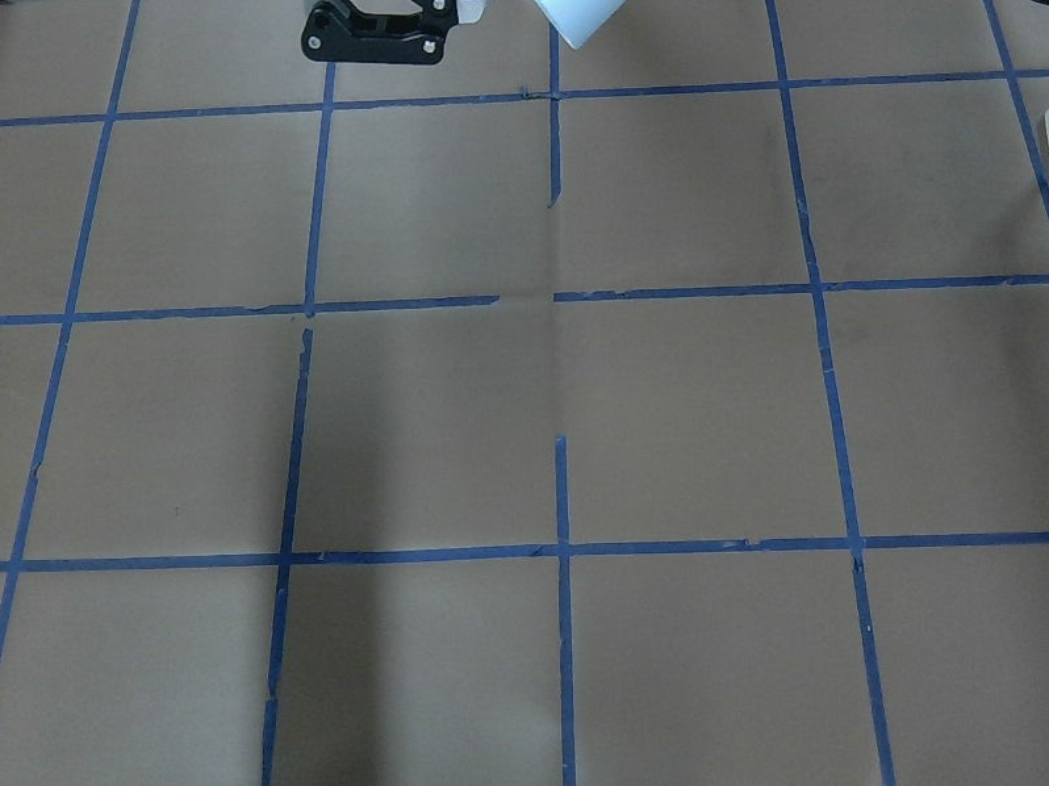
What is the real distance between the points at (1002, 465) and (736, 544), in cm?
24.4
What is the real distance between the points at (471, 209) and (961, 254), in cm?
47.7
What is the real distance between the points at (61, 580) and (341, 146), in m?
0.49
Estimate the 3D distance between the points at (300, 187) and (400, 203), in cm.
10.7
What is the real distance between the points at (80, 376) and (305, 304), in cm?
22.0
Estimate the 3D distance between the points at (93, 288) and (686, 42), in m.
0.67
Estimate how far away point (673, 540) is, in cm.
78.2
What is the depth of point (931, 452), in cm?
80.2
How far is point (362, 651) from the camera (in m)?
0.76
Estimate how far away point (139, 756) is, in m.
0.74
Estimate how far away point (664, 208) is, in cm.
92.0
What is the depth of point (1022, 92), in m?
0.95
